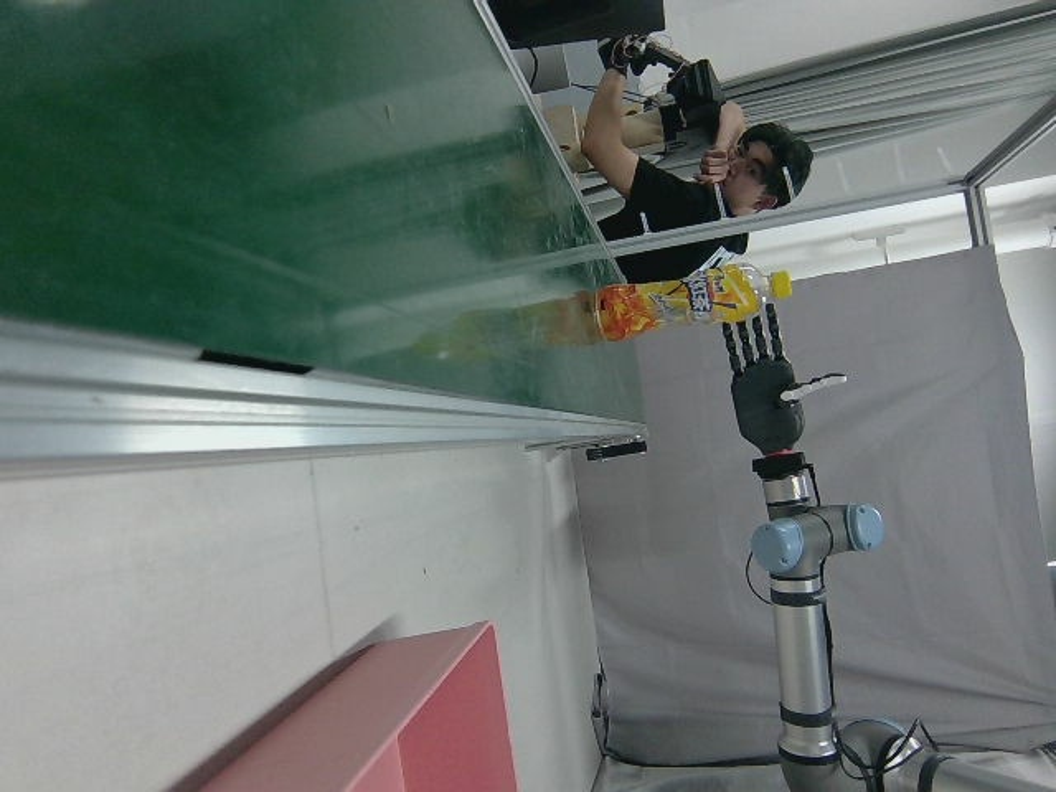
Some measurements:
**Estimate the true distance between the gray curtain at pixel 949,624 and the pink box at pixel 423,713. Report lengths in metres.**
1.306

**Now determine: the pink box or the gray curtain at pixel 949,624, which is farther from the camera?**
gray curtain

